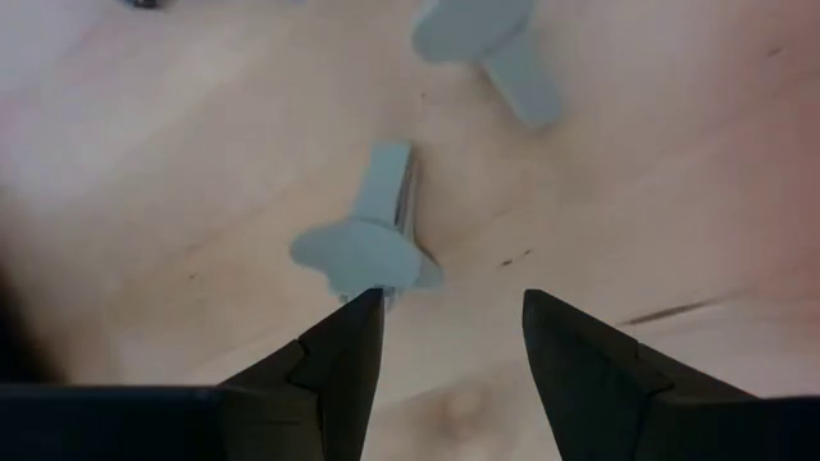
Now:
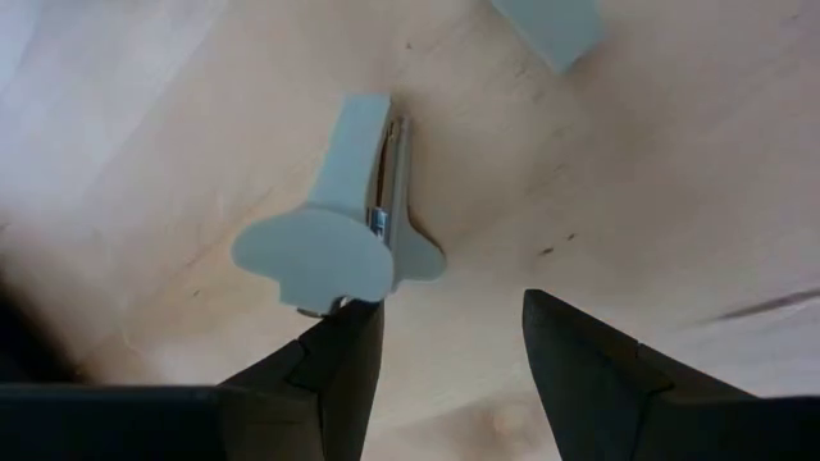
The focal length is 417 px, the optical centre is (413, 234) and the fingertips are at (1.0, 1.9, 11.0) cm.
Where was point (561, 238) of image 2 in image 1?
[519, 253]
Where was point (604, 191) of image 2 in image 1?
[553, 220]
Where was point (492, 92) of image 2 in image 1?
[480, 143]
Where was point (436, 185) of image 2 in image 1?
[432, 208]
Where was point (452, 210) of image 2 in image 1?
[443, 228]
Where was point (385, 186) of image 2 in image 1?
[401, 210]
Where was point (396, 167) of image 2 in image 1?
[408, 196]
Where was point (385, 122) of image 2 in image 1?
[406, 163]
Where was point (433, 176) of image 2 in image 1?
[431, 201]
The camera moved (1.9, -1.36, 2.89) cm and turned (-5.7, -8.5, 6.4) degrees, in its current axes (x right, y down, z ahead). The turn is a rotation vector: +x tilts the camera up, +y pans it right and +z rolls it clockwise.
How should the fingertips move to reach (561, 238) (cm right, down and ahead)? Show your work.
Same point in image 1: (519, 253)
Lens distortion: small
With the camera's turn undone = (519, 253) rotated by (5.7, 8.5, -6.4) degrees = (587, 195)
Parallax in y = 195 − 238 = -43 px
Pixels from centre = 195 − 234 = -39 px
Depth = (focal length × move down − pixels from centre × move ahead) ÷ parallax = (417 × (-1.36) − (-39) × 2.89) ÷ (-43) = (-567.12 − (-112.71)) ÷ (-43) = -454.41 ÷ (-43) = 10.6 cm
Right of the camera = (x − centre x) × depth ÷ focal length = (561 − 413) × 10.6 ÷ 417 = 3.8 cm
Down from the camera = (y − centre y) × depth ÷ focal length = (238 − 234) × 10.6 ÷ 417 = 0.1 cm
From the fingertips = (right, down, depth) − fingertips = (3.8, 0.1, 10.6) − (1.0, 1.9, 11.0) = (2.8, -1.8, -0.4) cm
Is that point where the fingertips would close? no
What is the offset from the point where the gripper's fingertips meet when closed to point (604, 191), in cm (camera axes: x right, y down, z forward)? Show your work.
Same point in image 1: (553, 220)
Lens distortion: small
With the camera's turn undone = (553, 220) rotated by (5.7, 8.5, -6.4) degrees = (623, 156)
Parallax in y = 156 − 191 = -35 px
Pixels from centre = 156 − 234 = -78 px
Depth = (focal length × move down − pixels from centre × move ahead) ÷ parallax = (417 × (-1.36) − (-78) × 2.89) ÷ (-35) = (-567.12 − (-225.42)) ÷ (-35) = -341.7 ÷ (-35) = 9.8 cm
Right of the camera = (x − centre x) × depth ÷ focal length = (604 − 413) × 9.8 ÷ 417 = 4.5 cm
Down from the camera = (y − centre y) × depth ÷ focal length = (191 − 234) × 9.8 ÷ 417 = -1.0 cm
From the fingertips = (right, down, depth) − fingertips = (4.5, -1.0, 9.8) − (1.0, 1.9, 11.0) = (3.5, -2.9, -1.2) cm
Is that point where the fingertips would close? no
